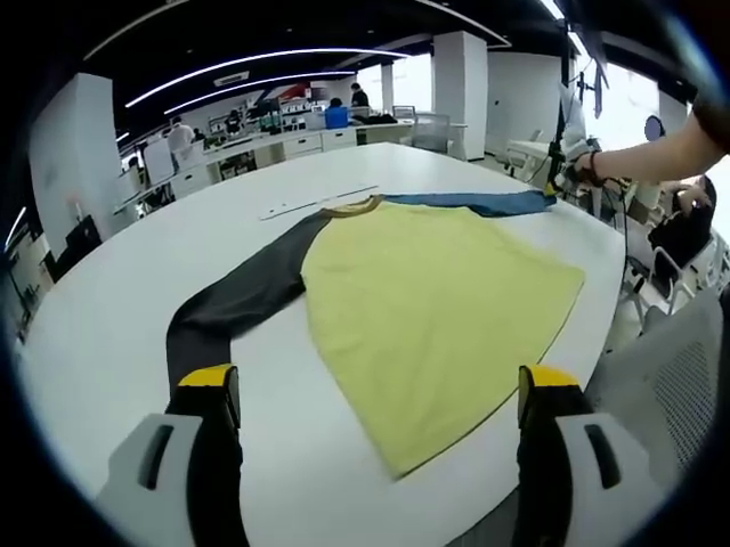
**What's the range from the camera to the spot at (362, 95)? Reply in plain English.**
About 157.8 inches from the camera.

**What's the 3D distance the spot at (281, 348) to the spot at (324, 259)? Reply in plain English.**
Close to 5.7 inches.

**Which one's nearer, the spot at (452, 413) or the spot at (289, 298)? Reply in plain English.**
Looks like the spot at (452, 413).

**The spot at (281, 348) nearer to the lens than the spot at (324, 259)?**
yes

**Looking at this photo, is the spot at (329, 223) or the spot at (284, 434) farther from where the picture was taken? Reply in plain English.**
The spot at (329, 223) sits farther back.

